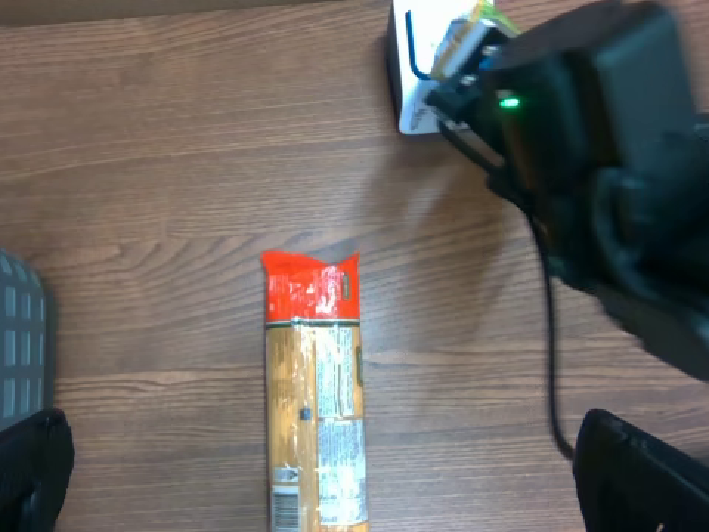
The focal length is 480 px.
What's the depth of the surface at <120, 50> in this frame? Along the camera's viewing axis, the surface at <120, 50> is 19.5 inches out.
Next: the surface at <474, 45> or the surface at <216, 455>, which is closer to the camera? Comparing the surface at <474, 45> with the surface at <216, 455>, the nearer to the camera is the surface at <474, 45>.
Estimate depth: the surface at <126, 379>. Seen from the camera, the surface at <126, 379> lies at a depth of 16.8 inches.
I need to know: is the surface at <188, 253> over 41 inches from the camera? Answer yes or no. No
Say the depth of the surface at <545, 290>. Measured from the camera, the surface at <545, 290> is 18.5 inches away.
